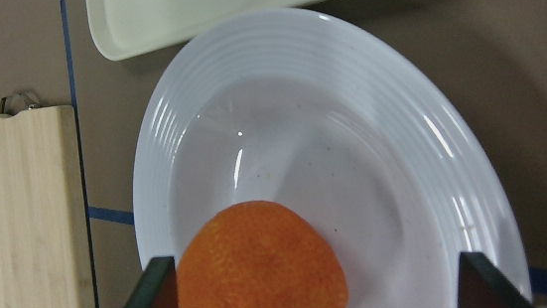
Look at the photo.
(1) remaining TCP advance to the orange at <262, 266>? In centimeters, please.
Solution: 2.3
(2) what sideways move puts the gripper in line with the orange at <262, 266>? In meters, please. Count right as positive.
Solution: -0.019
